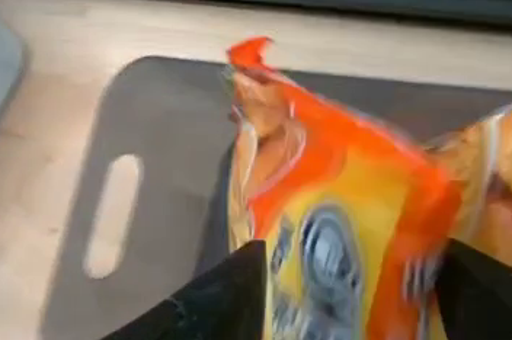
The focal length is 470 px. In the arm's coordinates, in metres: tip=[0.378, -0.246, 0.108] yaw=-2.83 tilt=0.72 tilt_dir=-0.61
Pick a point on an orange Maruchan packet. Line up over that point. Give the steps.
Orange Maruchan packet: pixel (336, 262)
Spot straight below the gripper: (347, 258)
Gap right in the image ≈ 0.002 m
Gap up in the image ≈ -0.001 m
Image right, in the arm's axes = (cos(yaw), sin(yaw)) = (cos(-2.83), sin(-2.83)) = (-0.952, -0.307)
Image up, in the arm's axes = (-sin(yaw), cos(yaw)) = (0.307, -0.952)
Move = gap right * image right + gap up * image up = 0.002 * (-0.952, -0.307) + (-0.001) * (0.307, -0.952) = (-0.002, 0.000) m
Goal = tip + move = (0.378, -0.246) + (-0.002, 0.000) = (0.376, -0.246) m
Length of the move = sqrt((-0.002)^2 + 0.000^2) = 0.002 m
Lined up to begin with (within 0.02 m)? 0.002 < 0.02, so yes
